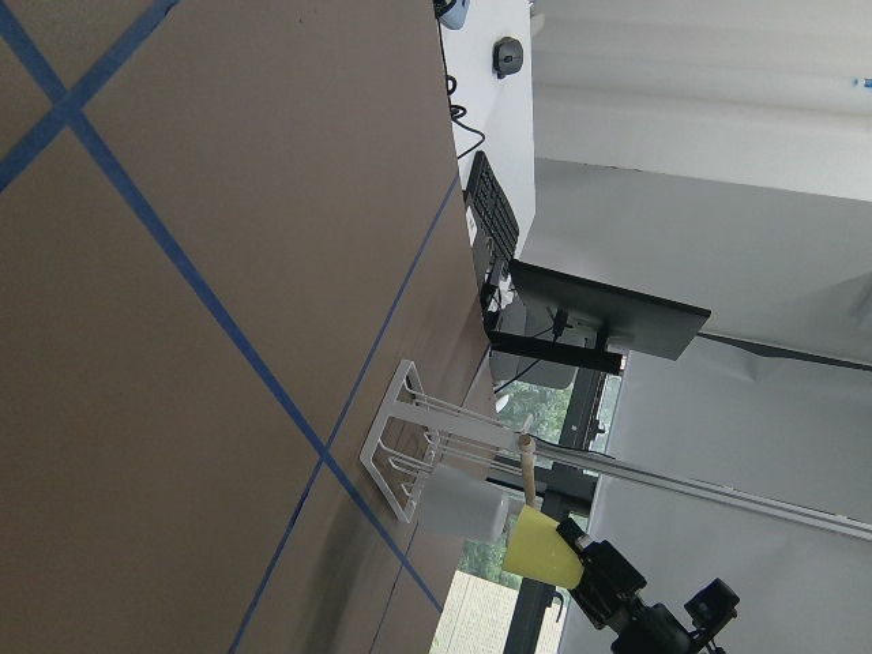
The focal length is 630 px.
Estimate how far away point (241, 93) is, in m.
0.389
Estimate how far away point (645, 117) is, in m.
2.368
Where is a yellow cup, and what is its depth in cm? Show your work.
Location: (540, 555)
Edge pixels: (511, 536), (577, 558)
Size in the image = sqrt((577 - 511)^2 + (558 - 536)^2) = 70 px
Actual size ≈ 7.6 cm
Depth = focal length * actual size / size in the image = 630 * 7.6 / 70 = 68.4 cm
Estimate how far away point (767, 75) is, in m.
2.236
